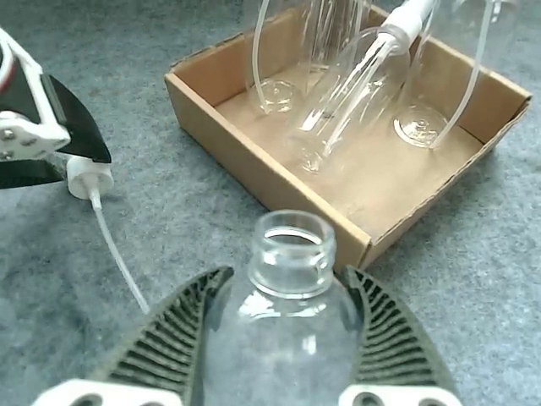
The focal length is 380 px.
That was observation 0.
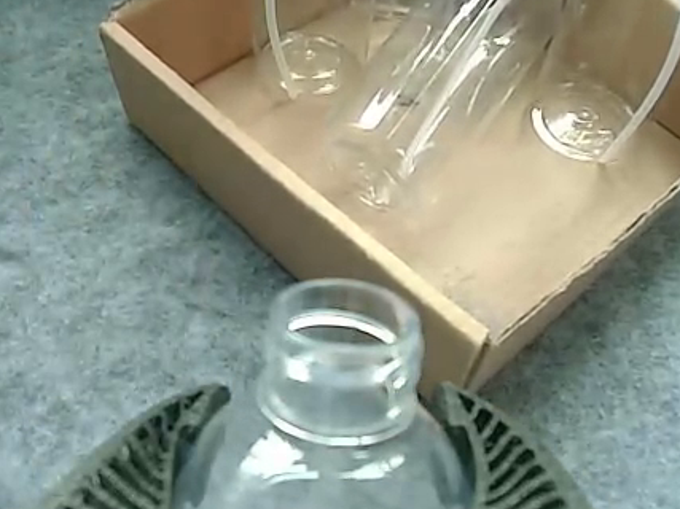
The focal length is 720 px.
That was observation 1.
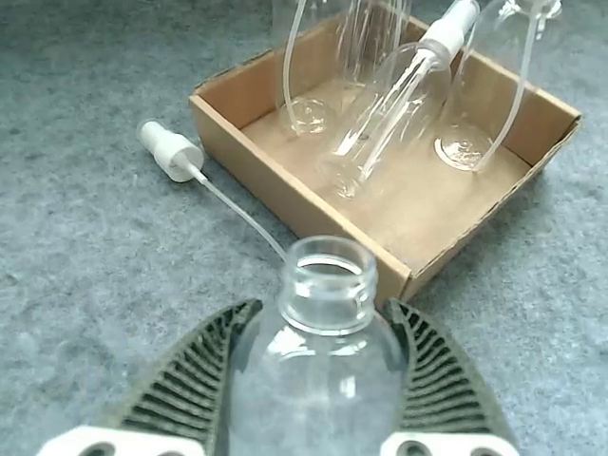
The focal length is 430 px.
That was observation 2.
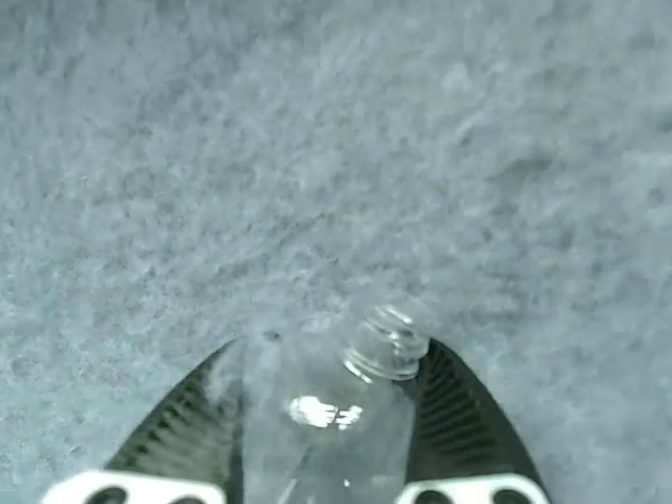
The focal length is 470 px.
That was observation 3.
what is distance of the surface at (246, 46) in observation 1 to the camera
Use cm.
27.1
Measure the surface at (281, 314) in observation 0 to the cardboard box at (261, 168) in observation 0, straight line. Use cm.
10.1
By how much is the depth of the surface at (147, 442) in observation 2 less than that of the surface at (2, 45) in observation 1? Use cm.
20.0
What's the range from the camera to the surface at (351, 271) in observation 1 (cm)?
18.5
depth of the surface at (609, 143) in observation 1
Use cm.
25.7
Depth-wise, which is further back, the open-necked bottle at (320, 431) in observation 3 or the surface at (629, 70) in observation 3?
open-necked bottle at (320, 431) in observation 3
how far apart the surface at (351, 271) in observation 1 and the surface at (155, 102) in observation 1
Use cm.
8.5
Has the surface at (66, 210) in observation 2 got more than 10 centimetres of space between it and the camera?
Yes.
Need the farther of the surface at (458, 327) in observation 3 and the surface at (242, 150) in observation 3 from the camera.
surface at (242, 150) in observation 3
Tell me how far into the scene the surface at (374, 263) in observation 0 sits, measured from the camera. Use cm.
20.5
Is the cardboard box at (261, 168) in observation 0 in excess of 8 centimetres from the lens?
Yes.
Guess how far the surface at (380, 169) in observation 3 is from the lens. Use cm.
12.4
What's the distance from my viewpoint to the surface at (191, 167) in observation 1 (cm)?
22.9
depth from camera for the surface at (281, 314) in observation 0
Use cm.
10.4
